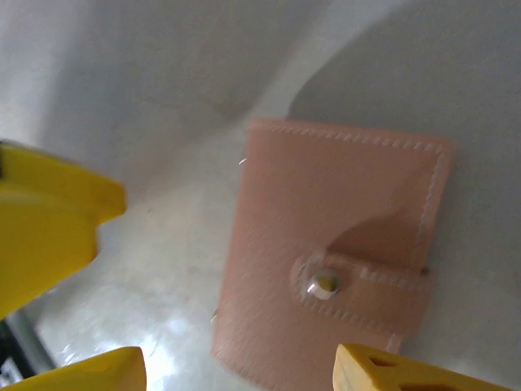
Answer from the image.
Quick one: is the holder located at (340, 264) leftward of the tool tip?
no

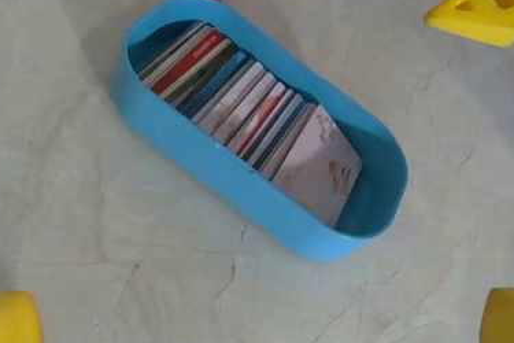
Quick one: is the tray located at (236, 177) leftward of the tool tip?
yes

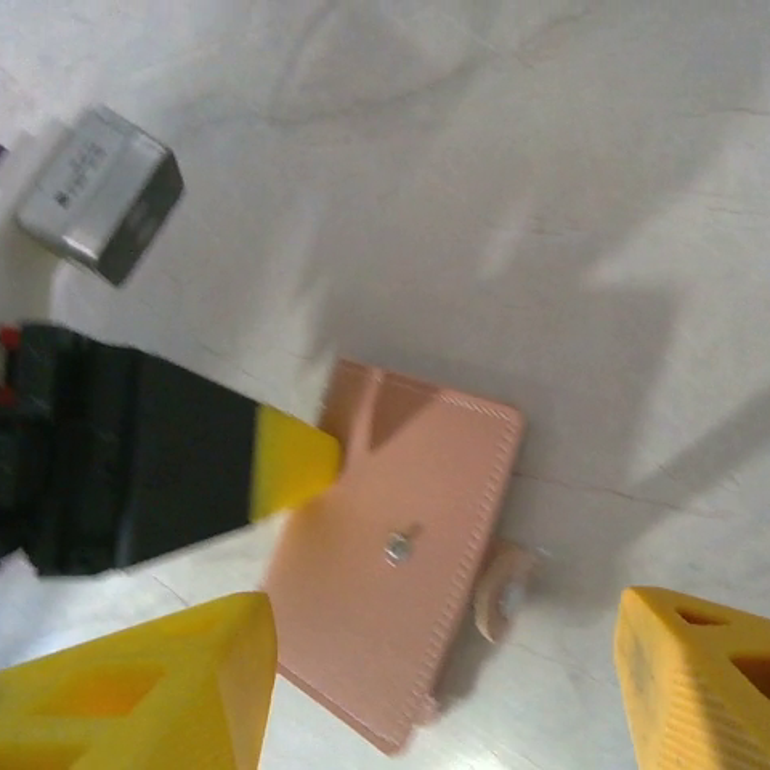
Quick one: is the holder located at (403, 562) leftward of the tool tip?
yes

